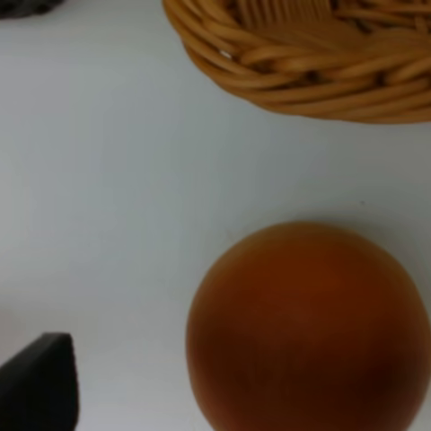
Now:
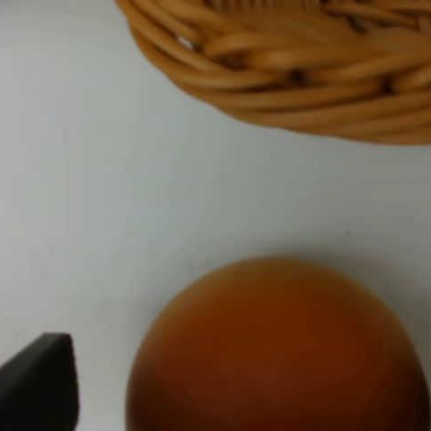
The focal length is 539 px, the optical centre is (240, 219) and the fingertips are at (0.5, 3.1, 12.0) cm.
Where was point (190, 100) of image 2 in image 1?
[230, 97]
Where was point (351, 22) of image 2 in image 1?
[358, 25]
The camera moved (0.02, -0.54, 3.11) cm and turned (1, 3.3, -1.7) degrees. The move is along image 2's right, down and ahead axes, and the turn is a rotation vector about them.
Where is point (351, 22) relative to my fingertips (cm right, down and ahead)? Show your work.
In image 1: (358, 25)
Lens distortion: small
Corrected for the turn = (358, 25) rotated by (-1, -3.3, 1.7) degrees = (331, 41)
Disparity in x = 331 - 351 = -20 px
Pixels from centre = 331 - 240 = 91 px
Depth = (focal length * move right - pixels from centre * move ahead) / disparity = (539 * 0.02 - 91 * 3.11) / (-20) = (10.78 - 283.01) / (-20) = -272.23 / (-20) = 13.6 cm
Right of the camera = (x - centre x) * depth / focal length = (351 - 240) * 13.6 / 539 = 2.8 cm
Down from the camera = (y - centre y) * depth / focal length = (22 - 219) * 13.6 / 539 = -5.0 cm
Offset = (right, down, depth) - fingertips = (2.8, -5.0, 13.6) - (0.5, 3.1, 12.0) = (2.3, -8.1, 1.6) cm
Between the fingers? no
